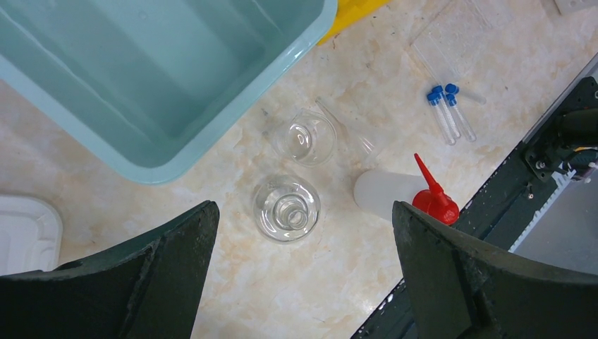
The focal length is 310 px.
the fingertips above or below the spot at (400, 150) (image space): below
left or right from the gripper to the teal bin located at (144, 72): left
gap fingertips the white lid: 31.8 cm
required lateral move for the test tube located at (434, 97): right
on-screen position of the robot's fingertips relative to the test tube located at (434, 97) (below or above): below
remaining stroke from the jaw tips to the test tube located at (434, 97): 27.5 cm
